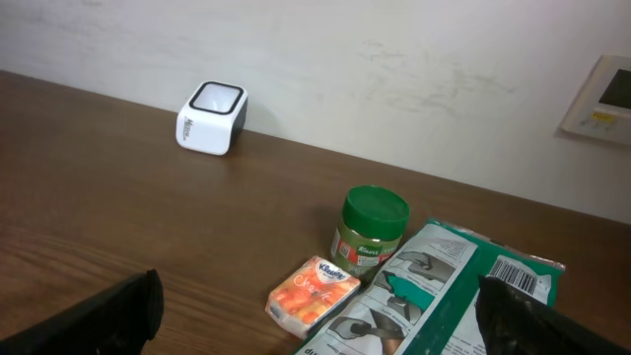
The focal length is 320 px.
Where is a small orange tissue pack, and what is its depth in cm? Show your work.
Location: (314, 290)
Edges: (277, 324), (338, 268)
Size in the image = sqrt((338 - 277)^2 + (324 - 268)^2) = 83 px
Actual size ≈ 7.8 cm
Distance = focal length * actual size / size in the image = 320 * 7.8 / 83 = 30.1 cm
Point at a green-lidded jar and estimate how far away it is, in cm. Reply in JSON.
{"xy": [374, 232], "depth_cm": 30.4}
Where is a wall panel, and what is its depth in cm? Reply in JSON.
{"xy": [601, 99], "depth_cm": 51.2}
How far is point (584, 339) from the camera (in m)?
0.061
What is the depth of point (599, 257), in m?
0.476
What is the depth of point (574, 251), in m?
0.477
